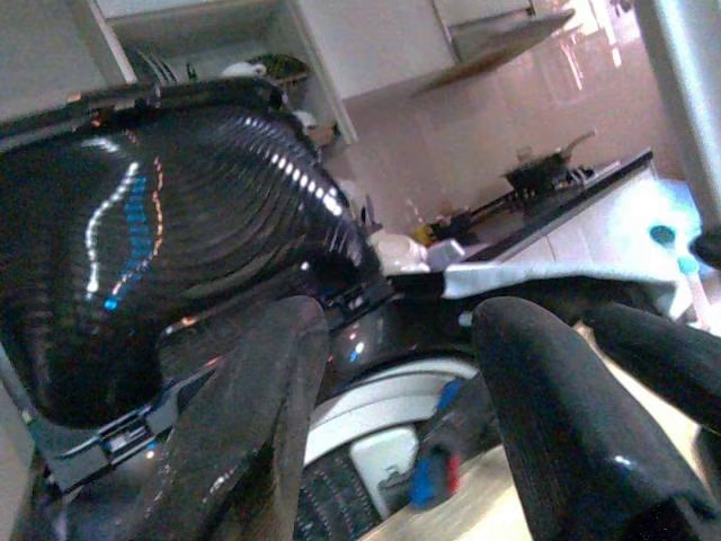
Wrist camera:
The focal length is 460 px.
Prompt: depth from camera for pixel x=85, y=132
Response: 48.8 centimetres

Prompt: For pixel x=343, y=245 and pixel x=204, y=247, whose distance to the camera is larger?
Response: pixel x=343, y=245

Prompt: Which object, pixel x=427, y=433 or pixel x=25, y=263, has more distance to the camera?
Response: pixel x=25, y=263

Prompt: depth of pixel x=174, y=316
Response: 50.3 centimetres

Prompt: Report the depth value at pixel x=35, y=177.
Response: 46.3 centimetres

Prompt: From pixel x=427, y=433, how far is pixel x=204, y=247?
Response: 34.6 centimetres

